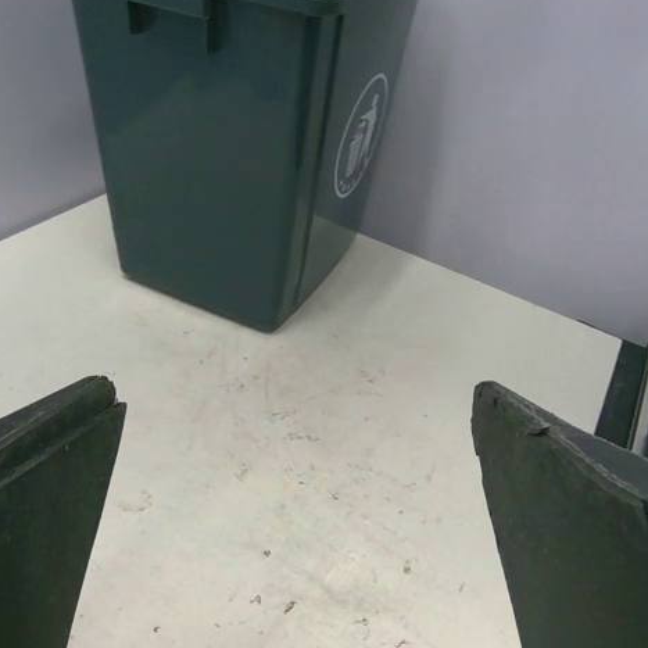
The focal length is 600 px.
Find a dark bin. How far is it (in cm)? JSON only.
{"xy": [240, 68], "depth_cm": 47.6}
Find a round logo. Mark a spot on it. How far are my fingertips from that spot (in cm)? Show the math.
Where the fingertips would meet: pixel (292, 390), depth ~ 14.9 cm
Round logo: pixel (362, 128), depth ~ 61.7 cm
Forward = object depth - fingertip depth = 61.7 - 14.9 = 46.8 cm
Right of the fingertips ~ 5.6 cm
Down from the fingertips ~ -21.6 cm
Total distance = sqrt(forward**2 + right**2 + down**2) = sqrt(46.8**2 + 5.6**2 + (-21.6)**2) = 51.8 cm
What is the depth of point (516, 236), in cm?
80.0
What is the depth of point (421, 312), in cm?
72.4
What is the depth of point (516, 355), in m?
0.683
